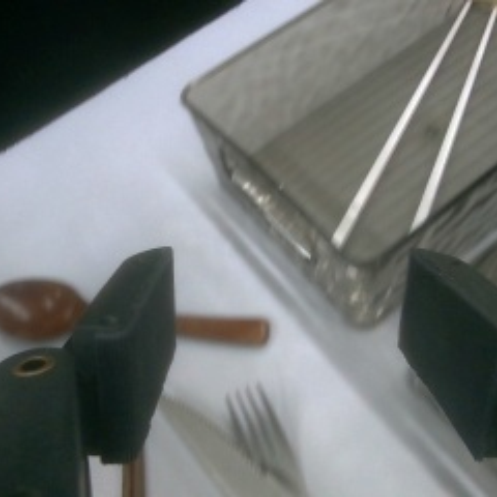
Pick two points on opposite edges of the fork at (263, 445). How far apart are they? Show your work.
Real size ≈ 2.0 cm
Edges: (246, 453), (284, 436)
Apparent size = √((284 − 246)² + (453 − 436)²) = 42 px
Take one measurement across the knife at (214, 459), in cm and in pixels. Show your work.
Real size ≈ 1.8 cm
Edges: (205, 470), (232, 441)
Apparent size = √((232 − 205)² + (470 − 441)²) = 40 px
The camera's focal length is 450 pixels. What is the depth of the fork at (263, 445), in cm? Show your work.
Depth = focal length × real size ÷ apparent size = 450 × 2.0 ÷ 42 = 21.4 cm
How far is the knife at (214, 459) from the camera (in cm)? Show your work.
Depth = focal length × real size ÷ apparent size = 450 × 1.8 ÷ 40 = 20.2 cm
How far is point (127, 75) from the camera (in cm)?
40.7
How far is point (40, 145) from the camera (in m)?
0.38
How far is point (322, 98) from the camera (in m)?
0.33
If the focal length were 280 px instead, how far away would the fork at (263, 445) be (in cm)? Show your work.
Depth = focal length × real size ÷ apparent size = 280 × 2.0 ÷ 42 = 13.3 cm
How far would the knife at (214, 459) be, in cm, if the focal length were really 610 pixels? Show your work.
Depth = focal length × real size ÷ apparent size = 610 × 1.8 ÷ 40 = 27.4 cm
